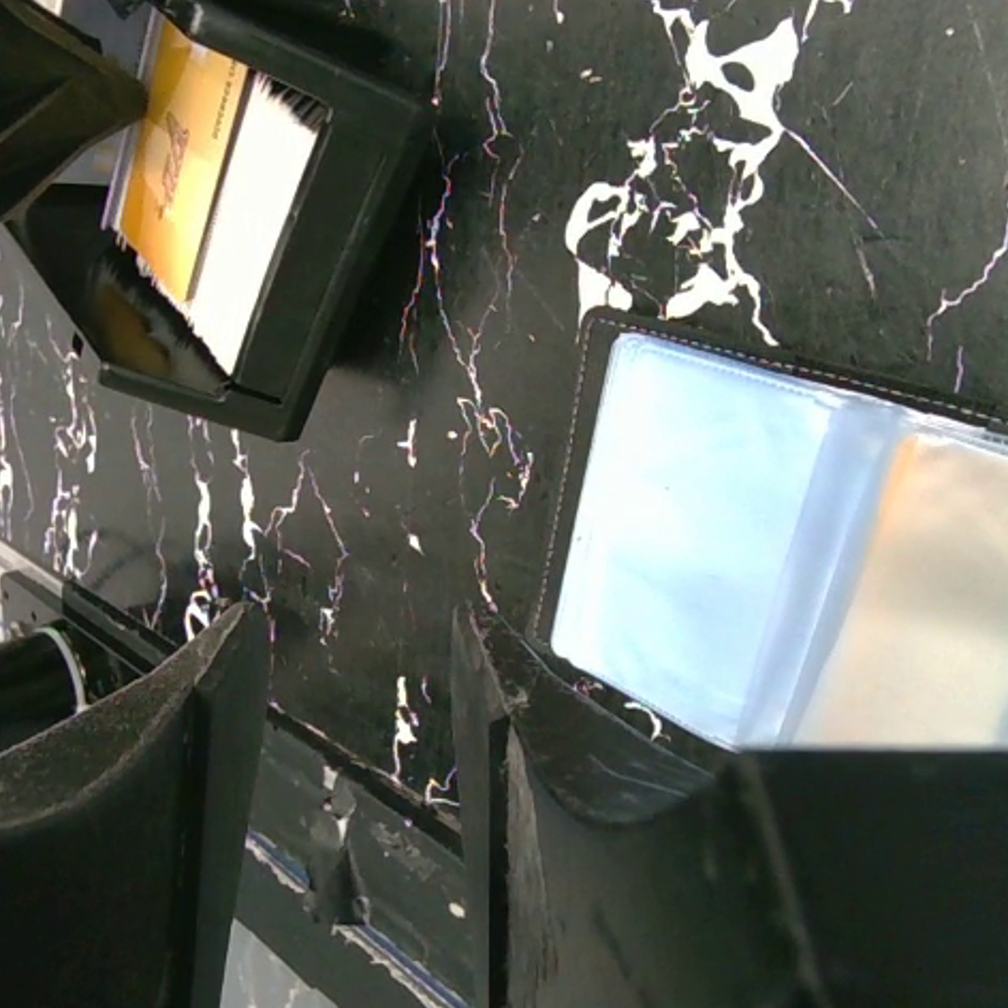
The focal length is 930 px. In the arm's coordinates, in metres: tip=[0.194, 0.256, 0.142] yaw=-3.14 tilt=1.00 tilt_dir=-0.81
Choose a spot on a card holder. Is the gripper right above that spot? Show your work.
Card holder: pixel (870, 569)
Spot straight below the gripper: (719, 512)
Offset right in the picture: about 0.036 m
Offset up in the picture: about -0.008 m
Picture right, in the arm's axes = (cos(yaw), sin(yaw)) = (cos(-3.14), sin(-3.14)) = (-1.000, -0.002)
Picture up, in the arm's axes = (-sin(yaw), cos(yaw)) = (0.002, -1.000)
Move = offset right * picture right + offset up * picture up = 0.036 * (-1.000, -0.002) + (-0.008) * (0.002, -1.000) = (-0.036, 0.008) m
New position = tip + move = (0.194, 0.256) + (-0.036, 0.008) = (0.158, 0.264) m
Length of the move = sqrt((-0.036)^2 + 0.008^2) = 0.037 m
Lined up (within 0.02 m)? 0.037 >= 0.02, so no
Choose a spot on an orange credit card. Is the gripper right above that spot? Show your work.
Orange credit card: pixel (197, 82)
Spot straight below the gripper: (719, 512)
Offset right in the picture: about -0.161 m
Offset up in the picture: about 0.119 m
Picture right, in the arm's axes = (cos(yaw), sin(yaw)) = (cos(-3.14), sin(-3.14)) = (-1.000, -0.002)
Picture up, in the arm's axes = (-sin(yaw), cos(yaw)) = (0.002, -1.000)
Move = offset right * picture right + offset up * picture up = -0.161 * (-1.000, -0.002) + 0.119 * (0.002, -1.000) = (0.161, -0.119) m
New position = tip + move = (0.194, 0.256) + (0.161, -0.119) = (0.355, 0.137) m
Length of the move = sqrt(0.161^2 + (-0.119)^2) = 0.200 m
Lined up (within 0.02 m)? 0.200 >= 0.02, so no
